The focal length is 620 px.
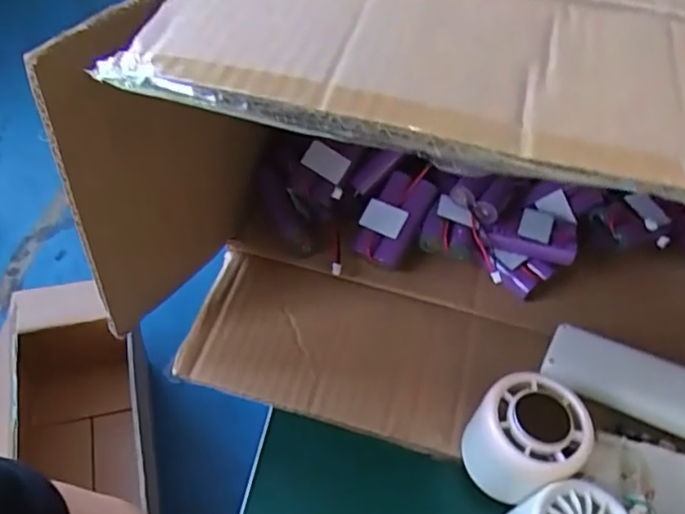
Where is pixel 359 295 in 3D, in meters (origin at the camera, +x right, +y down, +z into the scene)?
(0.012, 0.026, 0.432)

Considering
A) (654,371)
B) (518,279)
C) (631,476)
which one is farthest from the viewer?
(518,279)

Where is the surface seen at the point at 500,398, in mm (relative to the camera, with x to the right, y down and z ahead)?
(84, 75, 333)

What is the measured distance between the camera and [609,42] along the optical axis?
9.45 inches

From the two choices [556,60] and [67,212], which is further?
[67,212]

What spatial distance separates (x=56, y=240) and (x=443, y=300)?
1.104 m

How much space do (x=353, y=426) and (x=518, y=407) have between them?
9.9 cm

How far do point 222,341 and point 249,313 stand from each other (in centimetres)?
2.9

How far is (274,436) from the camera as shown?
379 mm

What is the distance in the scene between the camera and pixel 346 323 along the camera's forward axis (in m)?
0.420

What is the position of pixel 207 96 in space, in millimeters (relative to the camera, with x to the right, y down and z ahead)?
(-44, -53, 202)

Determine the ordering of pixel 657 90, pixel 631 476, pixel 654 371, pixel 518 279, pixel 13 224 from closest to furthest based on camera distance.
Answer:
pixel 657 90 → pixel 631 476 → pixel 654 371 → pixel 518 279 → pixel 13 224

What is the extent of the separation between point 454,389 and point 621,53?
0.725ft

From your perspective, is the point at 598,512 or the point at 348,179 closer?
the point at 598,512

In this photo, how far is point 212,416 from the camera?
950mm

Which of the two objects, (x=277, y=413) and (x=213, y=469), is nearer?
(x=277, y=413)

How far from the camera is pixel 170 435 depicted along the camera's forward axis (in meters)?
0.965

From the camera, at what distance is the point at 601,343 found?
0.396 meters

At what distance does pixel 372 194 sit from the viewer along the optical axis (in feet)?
1.454

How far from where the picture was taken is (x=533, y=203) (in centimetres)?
44.6

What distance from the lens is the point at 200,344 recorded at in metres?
0.395

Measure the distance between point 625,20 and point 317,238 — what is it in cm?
24.3

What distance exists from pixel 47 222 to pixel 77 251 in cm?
12.2
